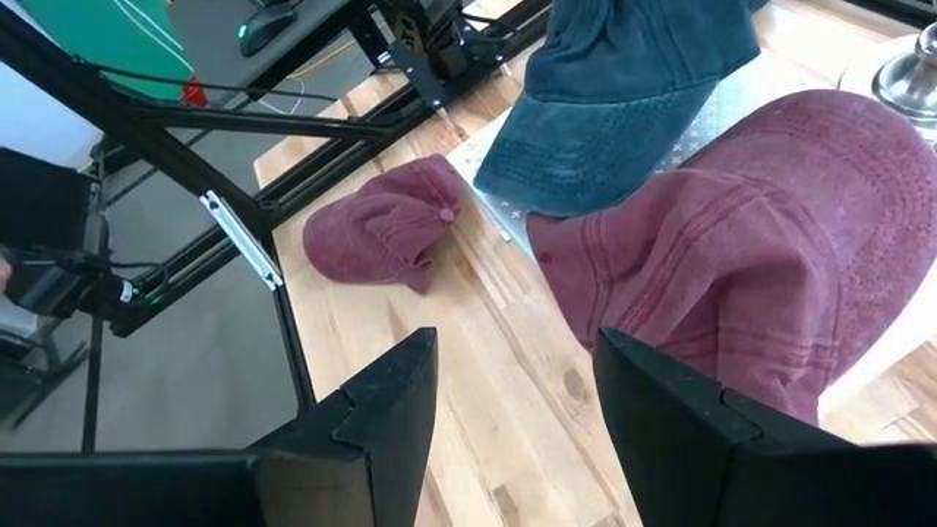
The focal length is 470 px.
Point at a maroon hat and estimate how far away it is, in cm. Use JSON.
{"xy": [753, 265], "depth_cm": 21.8}
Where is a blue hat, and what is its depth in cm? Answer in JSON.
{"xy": [630, 65], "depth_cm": 30.6}
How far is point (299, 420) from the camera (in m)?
0.064
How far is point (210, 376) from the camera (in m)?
1.778
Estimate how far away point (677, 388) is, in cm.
7.3
